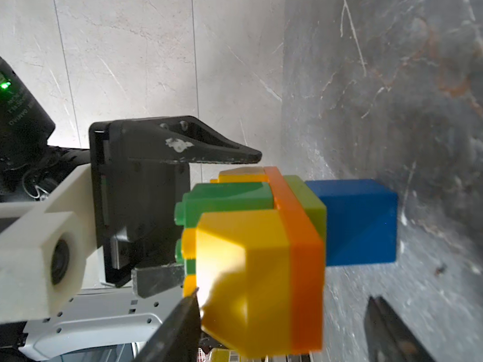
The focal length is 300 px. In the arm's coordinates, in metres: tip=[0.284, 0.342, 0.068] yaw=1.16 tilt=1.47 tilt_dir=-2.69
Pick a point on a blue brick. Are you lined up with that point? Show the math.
Blue brick: at (359, 202)
Where the gripper would land, going straight down: (458, 305)
Error right in the picture ≈ -0.035 m
Error up in the picture ≈ 0.034 m
Picture right, in the arm's axes = (cos(yaw), sin(yaw)) = (cos(1.16), sin(1.16)) = (0.399, 0.917)
Picture up, in the arm's axes = (-sin(yaw), cos(yaw)) = (-0.917, 0.399)
Move = error right × picture right + error up × picture up = -0.035 × (0.399, 0.917) + 0.034 × (-0.917, 0.399) = (-0.045, -0.019) m
New position = tip + move = (0.284, 0.342) + (-0.045, -0.019) = (0.239, 0.323) m
Length of the move = √((-0.045)² + (-0.019)²) = 0.049 m
Lined up (within 0.02 m)? 0.049 ≥ 0.02, so no
